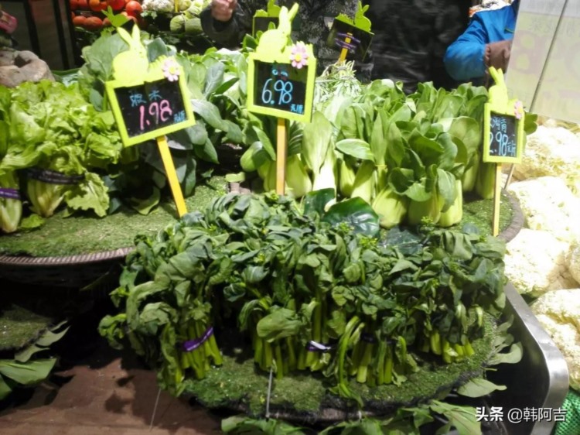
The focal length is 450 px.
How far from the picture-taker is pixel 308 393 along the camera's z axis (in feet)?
3.30

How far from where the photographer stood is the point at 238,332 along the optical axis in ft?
3.79

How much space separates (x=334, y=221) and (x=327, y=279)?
0.30 m

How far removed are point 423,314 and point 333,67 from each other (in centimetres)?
120

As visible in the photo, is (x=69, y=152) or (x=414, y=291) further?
(x=69, y=152)

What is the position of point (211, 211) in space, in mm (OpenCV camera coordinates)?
(-191, -14, 1100)

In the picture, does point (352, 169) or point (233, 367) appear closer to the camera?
point (233, 367)

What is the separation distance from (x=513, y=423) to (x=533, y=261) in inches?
22.0

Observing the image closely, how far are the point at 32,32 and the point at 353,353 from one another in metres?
1.94

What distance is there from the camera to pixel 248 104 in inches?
47.3

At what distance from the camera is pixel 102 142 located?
3.97 feet

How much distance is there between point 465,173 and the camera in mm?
1460

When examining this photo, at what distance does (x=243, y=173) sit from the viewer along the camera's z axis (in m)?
1.49

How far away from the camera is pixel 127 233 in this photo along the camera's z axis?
3.87 ft

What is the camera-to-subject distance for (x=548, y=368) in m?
1.12

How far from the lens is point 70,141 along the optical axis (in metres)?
1.21

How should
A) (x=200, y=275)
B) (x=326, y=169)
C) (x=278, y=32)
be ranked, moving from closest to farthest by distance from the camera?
(x=200, y=275) → (x=278, y=32) → (x=326, y=169)

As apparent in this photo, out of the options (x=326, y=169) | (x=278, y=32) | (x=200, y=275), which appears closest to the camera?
(x=200, y=275)

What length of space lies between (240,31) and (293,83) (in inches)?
52.2

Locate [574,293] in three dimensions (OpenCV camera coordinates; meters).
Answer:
(0.90, 0.24, 1.44)

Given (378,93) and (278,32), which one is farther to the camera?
(378,93)

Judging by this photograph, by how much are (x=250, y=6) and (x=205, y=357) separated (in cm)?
188

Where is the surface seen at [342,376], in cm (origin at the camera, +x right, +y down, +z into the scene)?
(11, 35, 99)
